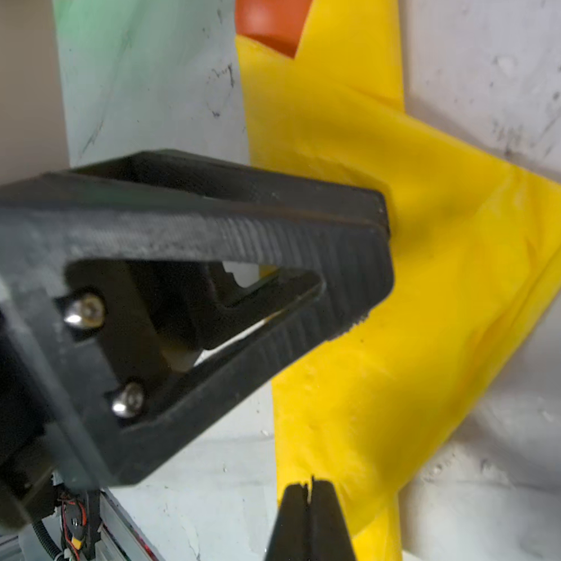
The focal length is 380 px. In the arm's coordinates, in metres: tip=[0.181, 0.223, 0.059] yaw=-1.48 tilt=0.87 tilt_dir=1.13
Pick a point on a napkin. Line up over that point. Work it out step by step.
Napkin: at (445, 308)
Spot straight below the gripper: (380, 451)
Error right in the image ≈ 0.019 m
Error up in the image ≈ 0.043 m
Image right, in the arm's axes = (cos(yaw), sin(yaw)) = (cos(-1.48), sin(-1.48)) = (0.091, -0.996)
Image up, in the arm's axes = (-sin(yaw), cos(yaw)) = (0.996, 0.091)
Move = error right × image right + error up × image up = 0.019 × (0.091, -0.996) + 0.043 × (0.996, 0.091) = (0.045, -0.015) m
New position = tip + move = (0.181, 0.223) + (0.045, -0.015) = (0.226, 0.208) m
Length of the move = √(0.045² + (-0.015)²) = 0.047 m
Lined up before the move (within 0.02 m)? 0.047 ≥ 0.02, so no
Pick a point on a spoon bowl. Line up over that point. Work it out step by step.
Spoon bowl: at (271, 4)
Spot straight below the gripper: (380, 451)
Error right in the image ≈ -0.031 m
Error up in the image ≈ 0.132 m
Image right, in the arm's axes = (cos(yaw), sin(yaw)) = (cos(-1.48), sin(-1.48)) = (0.091, -0.996)
Image up, in the arm's axes = (-sin(yaw), cos(yaw)) = (0.996, 0.091)
Move = error right × image right + error up × image up = -0.031 × (0.091, -0.996) + 0.132 × (0.996, 0.091) = (0.129, 0.043) m
New position = tip + move = (0.181, 0.223) + (0.129, 0.043) = (0.310, 0.266) m
Length of the move = √(0.129² + 0.043²) = 0.136 m
Lined up before the move (within 0.02 m)? 0.136 ≥ 0.02, so no
